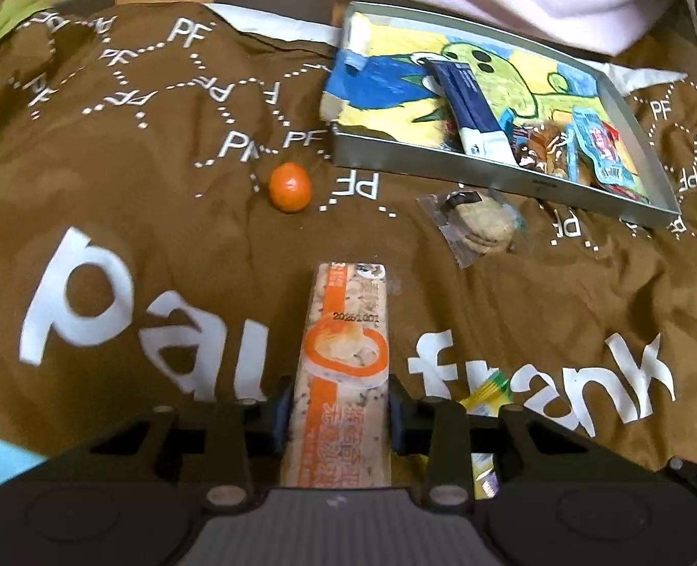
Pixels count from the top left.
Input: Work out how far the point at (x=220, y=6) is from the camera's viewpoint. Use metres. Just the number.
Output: 0.314
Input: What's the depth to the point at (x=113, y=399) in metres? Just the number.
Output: 0.129
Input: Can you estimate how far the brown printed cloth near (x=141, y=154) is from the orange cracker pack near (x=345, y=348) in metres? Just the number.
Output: 0.180
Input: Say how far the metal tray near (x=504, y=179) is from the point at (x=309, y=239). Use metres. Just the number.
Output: 0.160
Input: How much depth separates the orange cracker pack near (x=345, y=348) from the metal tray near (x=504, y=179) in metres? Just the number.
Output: 0.131
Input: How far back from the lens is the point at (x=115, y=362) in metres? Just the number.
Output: 0.138
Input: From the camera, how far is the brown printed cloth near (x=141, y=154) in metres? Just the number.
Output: 0.205
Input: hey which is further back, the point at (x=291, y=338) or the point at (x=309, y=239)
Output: point at (x=309, y=239)
